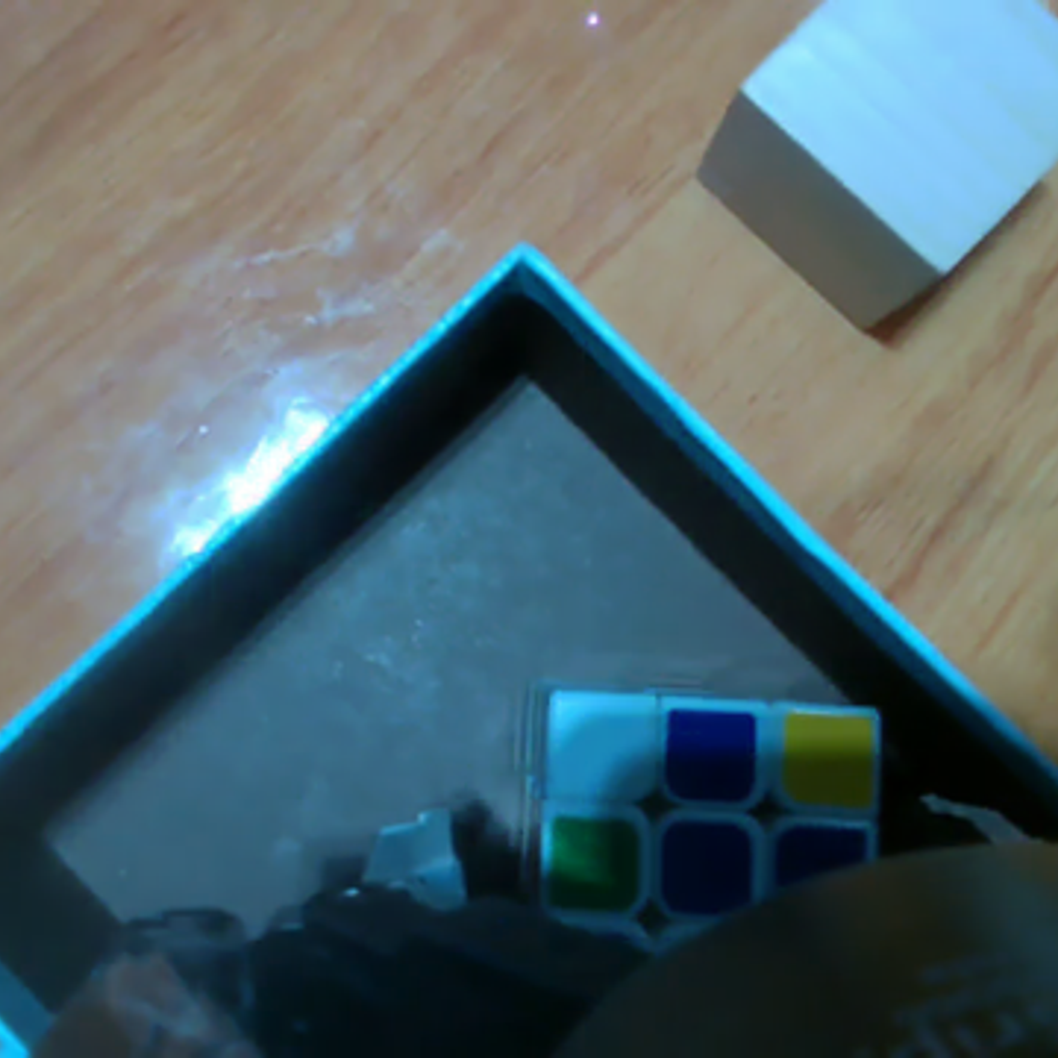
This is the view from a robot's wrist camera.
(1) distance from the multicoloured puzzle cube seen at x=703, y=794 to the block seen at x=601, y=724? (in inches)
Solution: 0.8 in
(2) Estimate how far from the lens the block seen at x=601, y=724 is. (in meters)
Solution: 0.221 m
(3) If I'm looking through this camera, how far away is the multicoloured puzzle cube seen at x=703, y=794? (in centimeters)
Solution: 22.0 cm
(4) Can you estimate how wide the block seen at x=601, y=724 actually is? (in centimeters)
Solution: 1.9 cm
